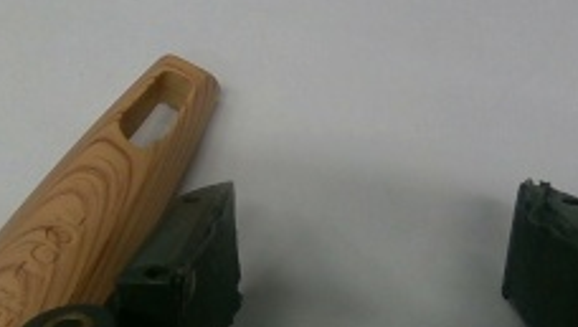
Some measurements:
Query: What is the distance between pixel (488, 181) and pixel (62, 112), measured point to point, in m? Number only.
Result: 0.105
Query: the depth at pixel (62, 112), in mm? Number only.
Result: 142
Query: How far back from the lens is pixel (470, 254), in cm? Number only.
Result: 11.3
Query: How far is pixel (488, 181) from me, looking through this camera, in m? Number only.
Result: 0.122
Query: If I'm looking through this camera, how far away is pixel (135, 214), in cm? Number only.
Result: 10.1
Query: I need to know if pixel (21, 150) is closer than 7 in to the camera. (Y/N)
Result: Y
